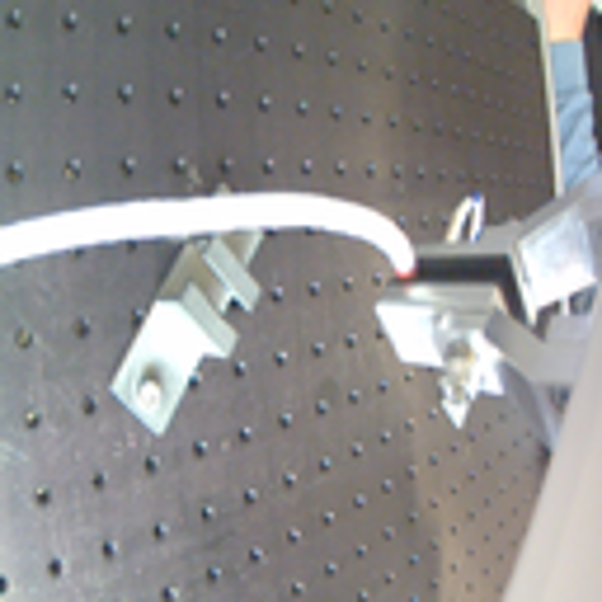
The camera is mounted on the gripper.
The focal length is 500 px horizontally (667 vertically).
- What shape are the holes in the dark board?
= The holes are round.
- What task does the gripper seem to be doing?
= It seems to be routing a white cable or rope over or into a slotted metal bracket on the board.
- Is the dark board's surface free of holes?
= No, it has many holes.
- Let me know the depth of the spot at pixel (472, 529). Give it in m. No need to be exact.
= 0.37
- Of the spot at pixel (326, 435) and the spot at pixel (119, 505), which is a longer way from the camera?
= spot at pixel (326, 435)
- What is the distance between the camera and the grey clip at (190, 317)? Give it in m. No need to be exact.
= 0.20
